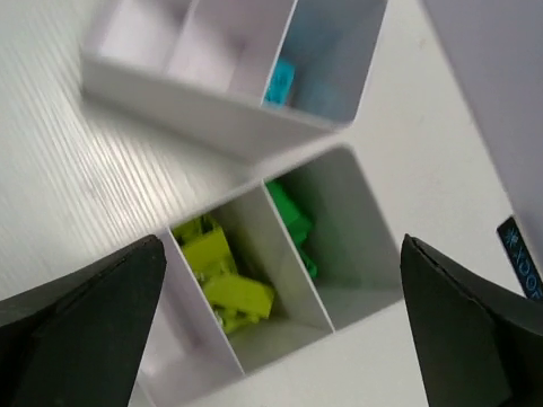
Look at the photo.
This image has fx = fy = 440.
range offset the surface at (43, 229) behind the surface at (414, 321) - 166 millimeters
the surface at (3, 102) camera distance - 295 millimeters
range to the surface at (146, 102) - 289 millimeters
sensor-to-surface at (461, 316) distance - 93 millimeters
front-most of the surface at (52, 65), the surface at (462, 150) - the surface at (52, 65)
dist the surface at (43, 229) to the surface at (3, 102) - 86 millimeters
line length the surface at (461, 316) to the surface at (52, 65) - 310 millimeters
